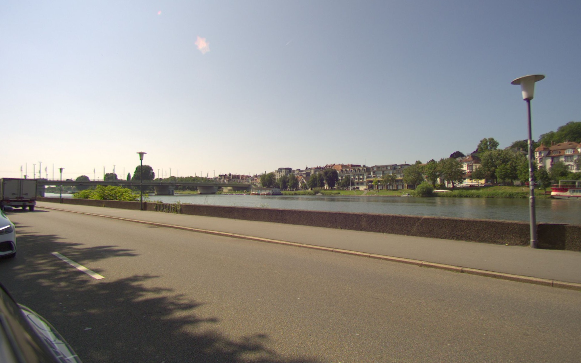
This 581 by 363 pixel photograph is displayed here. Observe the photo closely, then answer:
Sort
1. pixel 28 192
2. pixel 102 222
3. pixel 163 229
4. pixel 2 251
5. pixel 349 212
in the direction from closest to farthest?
pixel 2 251 → pixel 349 212 → pixel 163 229 → pixel 102 222 → pixel 28 192

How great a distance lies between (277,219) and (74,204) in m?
28.3

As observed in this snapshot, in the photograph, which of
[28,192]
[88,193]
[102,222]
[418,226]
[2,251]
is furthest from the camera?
[88,193]

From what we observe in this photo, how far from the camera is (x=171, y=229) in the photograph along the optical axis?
12.3 meters

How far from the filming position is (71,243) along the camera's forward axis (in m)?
8.52

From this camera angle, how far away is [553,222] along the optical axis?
710 centimetres

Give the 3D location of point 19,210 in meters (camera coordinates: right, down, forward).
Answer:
(-19.33, 2.09, 21.91)

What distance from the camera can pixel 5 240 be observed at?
6514 mm

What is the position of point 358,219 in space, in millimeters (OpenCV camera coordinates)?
(2429, 1265, 10066)

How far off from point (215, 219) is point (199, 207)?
1.83 metres

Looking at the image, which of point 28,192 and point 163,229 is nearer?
point 163,229

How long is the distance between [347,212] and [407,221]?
224 cm

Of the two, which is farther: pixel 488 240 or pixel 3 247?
pixel 488 240

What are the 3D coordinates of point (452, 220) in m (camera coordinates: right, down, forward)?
(4.54, 1.07, 8.24)

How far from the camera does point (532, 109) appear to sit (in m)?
7.21

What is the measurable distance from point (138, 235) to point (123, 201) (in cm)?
1769

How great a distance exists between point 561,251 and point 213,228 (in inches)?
396

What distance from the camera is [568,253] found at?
21.4 ft

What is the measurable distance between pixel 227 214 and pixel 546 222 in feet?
38.6

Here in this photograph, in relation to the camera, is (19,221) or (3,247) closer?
(3,247)

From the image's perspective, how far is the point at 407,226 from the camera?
9.02 m

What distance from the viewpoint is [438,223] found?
848 cm

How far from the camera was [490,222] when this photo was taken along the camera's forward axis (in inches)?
302
